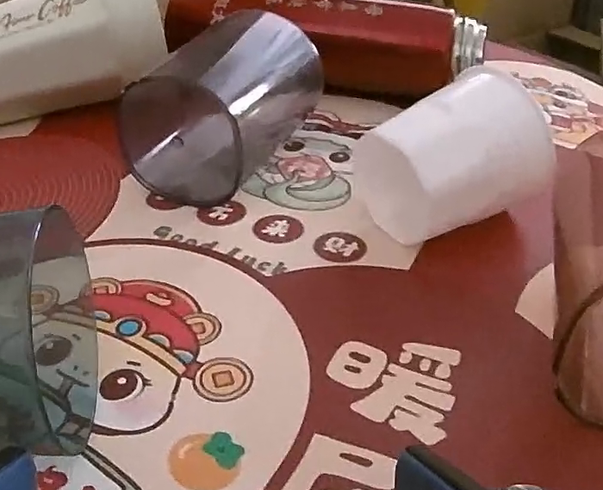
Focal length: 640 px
<question>How far is it from the cream tumbler seen at <49, 46> over to the spot at <342, 246>, in m? No need to be exact.</question>
<answer>0.20 m</answer>
<question>Give me the depth of the round red table seen at <419, 321>. Answer in m. No need to be exact.</question>
<answer>0.22 m</answer>
<question>Assess if the spot at <241, 443> is at a larger distance from the camera than the spot at <394, 127>. Write 1 for yes and 0 for no.</question>
<answer>0</answer>
<question>closest to cam between the white cup seen at <463, 158> and the cream tumbler seen at <49, 46>?</question>
<answer>the white cup</answer>
